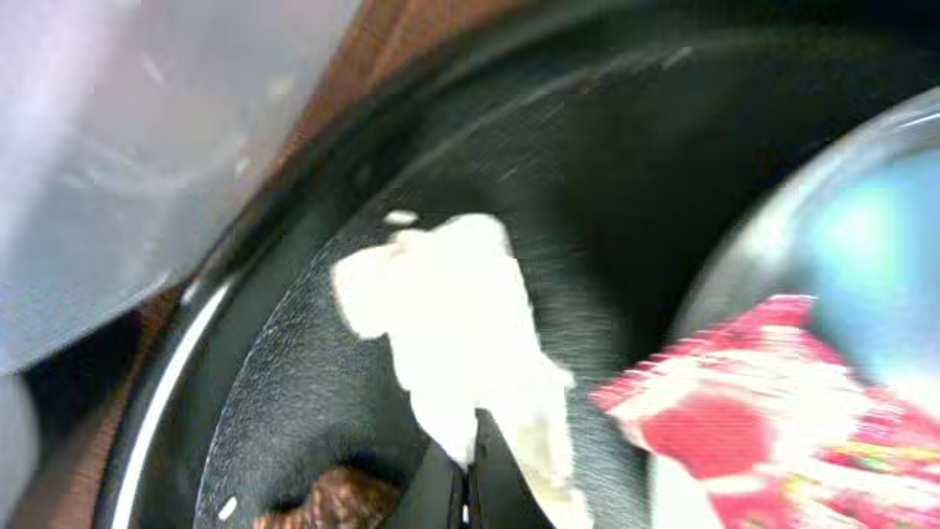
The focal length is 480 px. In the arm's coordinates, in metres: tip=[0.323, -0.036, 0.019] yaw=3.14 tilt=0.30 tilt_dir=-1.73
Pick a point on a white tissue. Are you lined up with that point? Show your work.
White tissue: at (429, 288)
Going straight down, the gripper lands at: (461, 367)
Offset right in the image ≈ -0.008 m
Offset up in the image ≈ 0.024 m
Image right, in the arm's axes = (cos(yaw), sin(yaw)) = (cos(3.14), sin(3.14)) = (-1.000, 0.002)
Image up, in the arm's axes = (-sin(yaw), cos(yaw)) = (-0.002, -1.000)
Move = offset right * image right + offset up * image up = -0.008 * (-1.000, 0.002) + 0.024 * (-0.002, -1.000) = (0.008, -0.024) m
New position = tip + move = (0.323, -0.036) + (0.008, -0.024) = (0.331, -0.060) m
Distance to move = sqrt(0.008^2 + (-0.024)^2) = 0.025 m
Lined up (within 0.02 m)? 0.025 >= 0.02, so no
